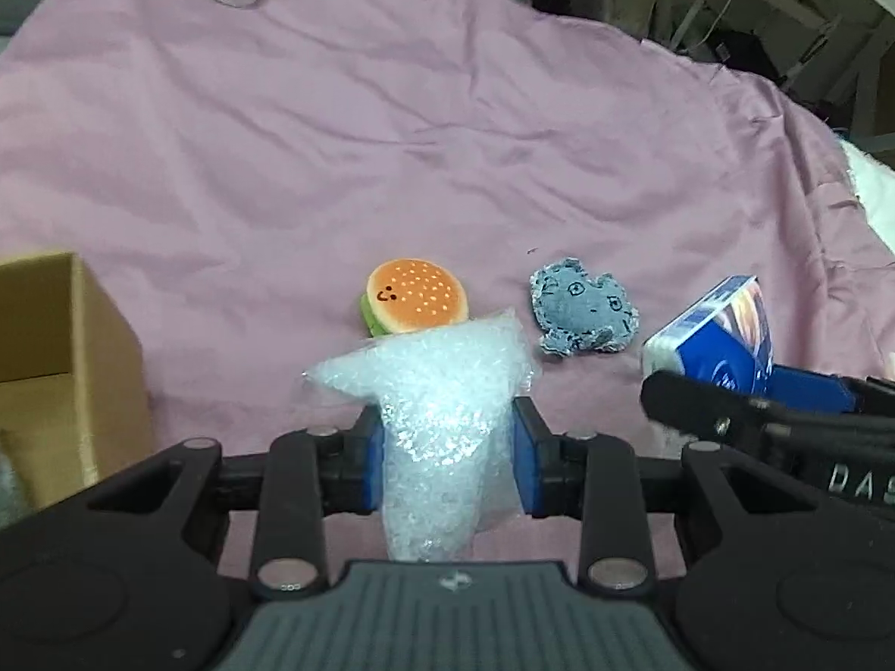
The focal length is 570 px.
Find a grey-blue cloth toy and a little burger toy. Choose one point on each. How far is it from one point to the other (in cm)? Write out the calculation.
Grey-blue cloth toy: at (580, 310), depth ≈ 30.7 cm
Little burger toy: at (414, 295), depth ≈ 27.8 cm
Offset across the image ≈ 9.0 cm
Depth offset = 30.7 - 27.8 = 2.9 cm
Distance = sqrt(offset across the image^2 + depth offset^2) = sqrt(9.0^2 + 2.9^2) = 9.5 cm
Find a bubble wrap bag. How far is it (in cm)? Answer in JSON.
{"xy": [439, 414], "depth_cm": 13.5}
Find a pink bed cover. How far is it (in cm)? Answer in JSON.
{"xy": [346, 133], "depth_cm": 36.5}
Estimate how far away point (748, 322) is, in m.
0.195
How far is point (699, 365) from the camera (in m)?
0.176
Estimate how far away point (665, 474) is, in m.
0.093
